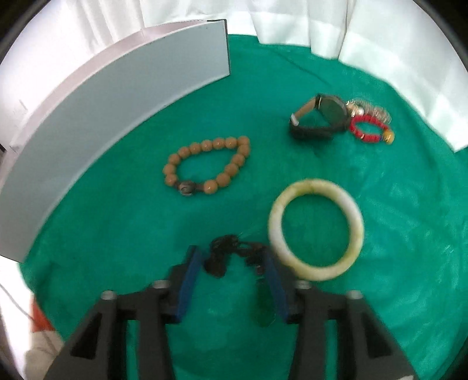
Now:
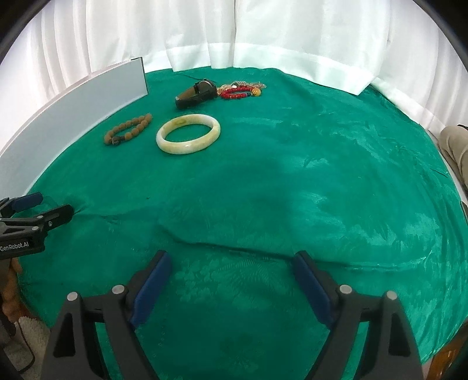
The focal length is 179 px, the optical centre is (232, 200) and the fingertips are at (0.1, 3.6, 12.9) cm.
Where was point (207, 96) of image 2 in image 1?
[337, 129]
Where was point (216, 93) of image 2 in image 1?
[346, 124]
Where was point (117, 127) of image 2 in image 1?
[186, 149]
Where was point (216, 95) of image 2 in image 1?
[345, 127]
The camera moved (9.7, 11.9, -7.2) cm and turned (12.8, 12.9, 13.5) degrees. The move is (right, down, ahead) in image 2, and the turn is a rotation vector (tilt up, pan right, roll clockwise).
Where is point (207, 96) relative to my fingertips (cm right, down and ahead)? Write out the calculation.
In image 1: (337, 129)
Lens distortion: too large to triangulate
Depth by eye ~ 25.5 cm
Right of the camera ~ -4.1 cm
Down from the camera ~ -17.2 cm
Offset = (right, down, depth) - fingertips = (-4.1, -17.2, 25.5) - (0.1, 3.6, 12.9) = (-4.2, -20.8, 12.6) cm
Is that point where the fingertips would close? no
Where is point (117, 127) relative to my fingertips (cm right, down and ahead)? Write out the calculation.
In image 1: (186, 149)
Lens distortion: too large to triangulate
Depth by eye ~ 22.0 cm
Right of the camera ~ -18.0 cm
Down from the camera ~ -11.5 cm
Offset = (right, down, depth) - fingertips = (-18.0, -11.5, 22.0) - (0.1, 3.6, 12.9) = (-18.1, -15.1, 9.1) cm
Is that point where the fingertips would close? no
